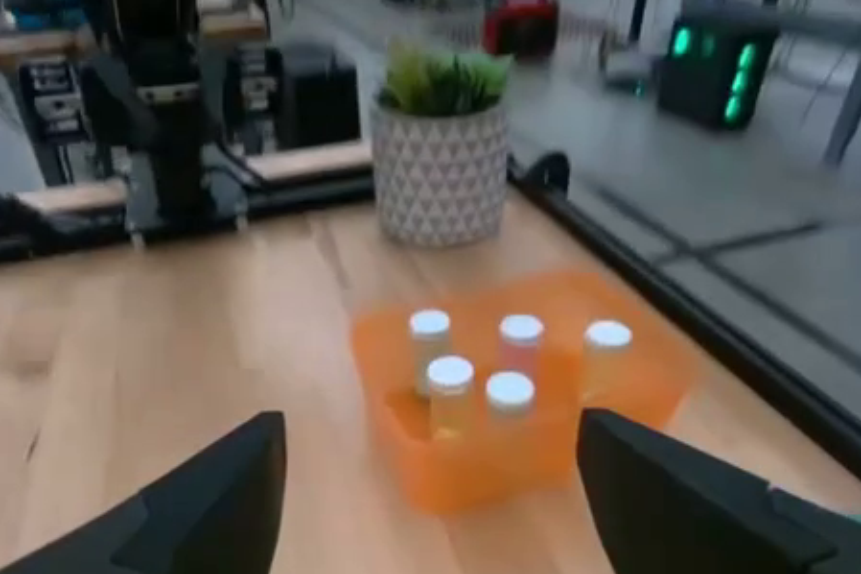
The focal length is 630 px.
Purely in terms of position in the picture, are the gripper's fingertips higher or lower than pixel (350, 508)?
higher
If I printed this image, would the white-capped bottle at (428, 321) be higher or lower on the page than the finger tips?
higher
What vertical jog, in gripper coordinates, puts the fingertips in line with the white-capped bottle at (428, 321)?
down: 8.1 centimetres
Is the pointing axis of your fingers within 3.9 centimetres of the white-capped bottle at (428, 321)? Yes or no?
no
